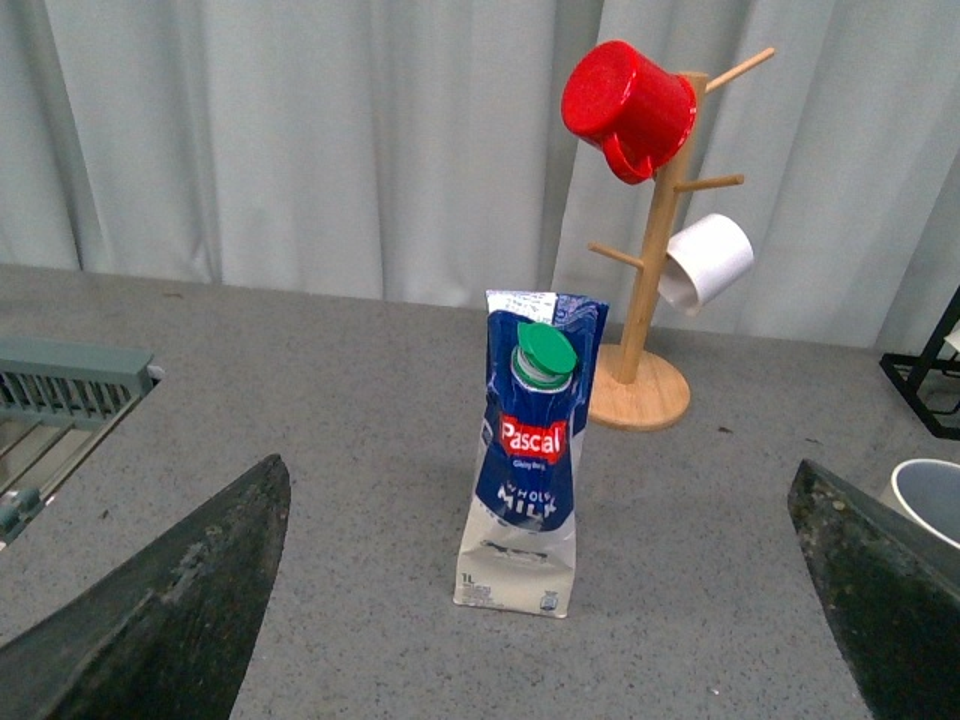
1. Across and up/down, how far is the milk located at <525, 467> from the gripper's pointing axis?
1.2 cm right, 12.2 cm down.
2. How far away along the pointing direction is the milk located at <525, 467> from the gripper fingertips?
Approx. 15.2 cm.
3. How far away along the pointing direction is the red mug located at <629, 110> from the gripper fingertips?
Approx. 34.9 cm.
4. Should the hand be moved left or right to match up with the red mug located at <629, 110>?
Right.
